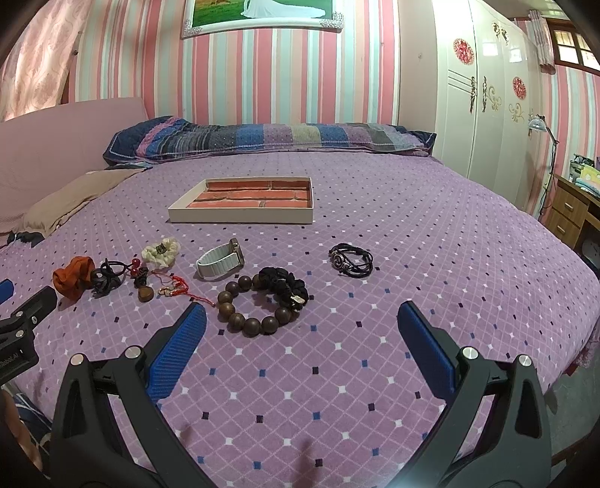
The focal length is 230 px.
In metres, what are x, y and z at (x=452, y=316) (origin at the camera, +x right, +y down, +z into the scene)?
(0.204, 0.103, 0.248)

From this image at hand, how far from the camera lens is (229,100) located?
159.3cm

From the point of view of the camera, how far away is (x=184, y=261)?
0.35m

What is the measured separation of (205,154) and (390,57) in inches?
68.62

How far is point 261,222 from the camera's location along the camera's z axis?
474mm

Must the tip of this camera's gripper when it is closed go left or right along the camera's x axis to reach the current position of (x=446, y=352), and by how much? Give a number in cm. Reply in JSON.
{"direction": "right", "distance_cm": 5.2}

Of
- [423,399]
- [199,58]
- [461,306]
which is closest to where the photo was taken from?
[423,399]

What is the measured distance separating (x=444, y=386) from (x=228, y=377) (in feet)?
0.67

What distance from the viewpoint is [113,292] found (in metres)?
0.27

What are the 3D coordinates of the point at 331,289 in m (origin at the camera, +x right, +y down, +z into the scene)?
(0.042, 0.067, 0.302)

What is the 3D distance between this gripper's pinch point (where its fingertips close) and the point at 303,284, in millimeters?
172

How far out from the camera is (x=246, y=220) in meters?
0.47

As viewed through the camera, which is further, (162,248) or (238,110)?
(238,110)

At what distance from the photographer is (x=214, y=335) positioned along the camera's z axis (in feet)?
0.77

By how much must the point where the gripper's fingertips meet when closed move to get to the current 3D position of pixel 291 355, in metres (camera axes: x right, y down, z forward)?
(-0.010, 0.085, 0.092)

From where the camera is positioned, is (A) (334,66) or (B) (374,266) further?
(A) (334,66)

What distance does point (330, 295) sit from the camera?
29.3 cm

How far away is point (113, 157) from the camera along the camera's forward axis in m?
1.07

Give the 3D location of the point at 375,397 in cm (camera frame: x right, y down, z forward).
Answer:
(7.4, 15.5, 17.9)

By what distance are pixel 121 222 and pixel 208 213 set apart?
27.2 cm

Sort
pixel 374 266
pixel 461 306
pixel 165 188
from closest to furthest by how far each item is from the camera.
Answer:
pixel 461 306 → pixel 374 266 → pixel 165 188

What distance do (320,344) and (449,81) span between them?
1.75m

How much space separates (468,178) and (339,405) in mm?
1883

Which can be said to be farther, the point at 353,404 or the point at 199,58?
the point at 199,58

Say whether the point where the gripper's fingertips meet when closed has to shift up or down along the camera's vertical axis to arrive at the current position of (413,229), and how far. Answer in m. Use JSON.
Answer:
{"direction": "up", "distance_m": 0.058}

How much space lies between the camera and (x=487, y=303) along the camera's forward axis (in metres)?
0.26

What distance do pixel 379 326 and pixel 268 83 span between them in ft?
6.25
